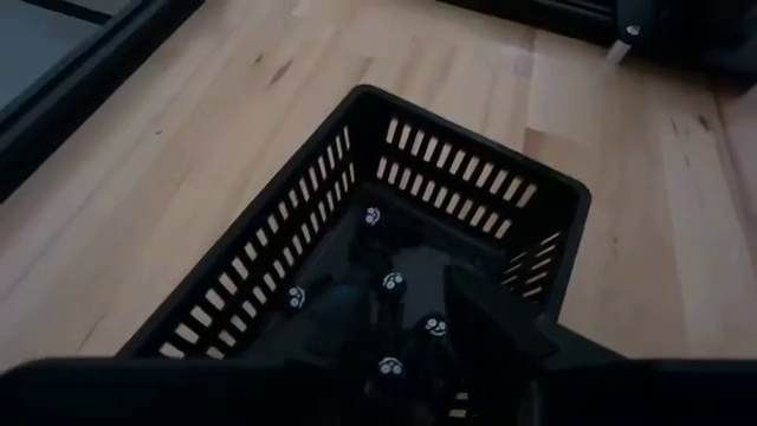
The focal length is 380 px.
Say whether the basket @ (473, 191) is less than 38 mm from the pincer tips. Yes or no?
No
